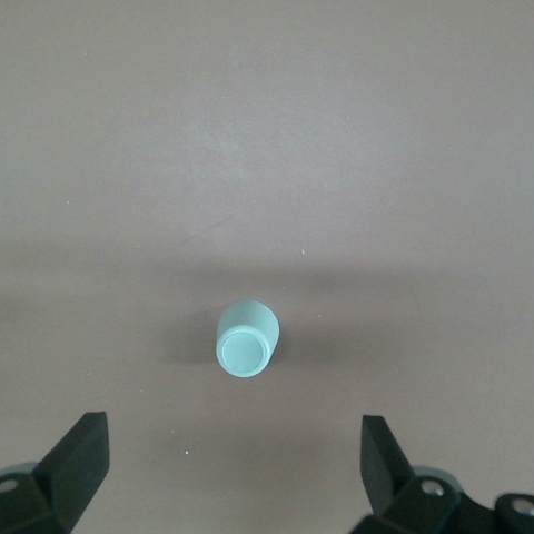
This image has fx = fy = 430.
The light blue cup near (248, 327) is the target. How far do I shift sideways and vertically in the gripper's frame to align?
0.2 inches left / 1.3 inches down
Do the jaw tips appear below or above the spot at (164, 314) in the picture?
below
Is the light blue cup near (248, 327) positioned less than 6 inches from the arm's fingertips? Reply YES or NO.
NO
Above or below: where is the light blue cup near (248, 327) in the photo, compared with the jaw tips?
above
